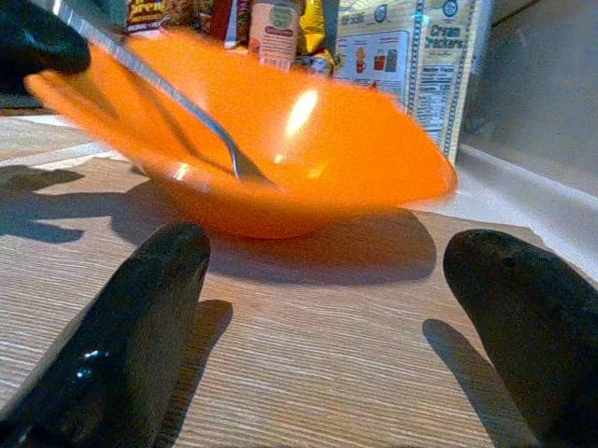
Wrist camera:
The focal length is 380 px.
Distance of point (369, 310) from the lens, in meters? 0.133 m
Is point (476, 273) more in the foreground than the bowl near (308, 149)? yes
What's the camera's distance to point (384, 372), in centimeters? 10.3 cm
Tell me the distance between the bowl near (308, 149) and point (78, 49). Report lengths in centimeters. 14.9 cm
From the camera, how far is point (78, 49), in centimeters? 13.6 cm
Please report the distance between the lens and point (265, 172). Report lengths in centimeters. 23.8 cm
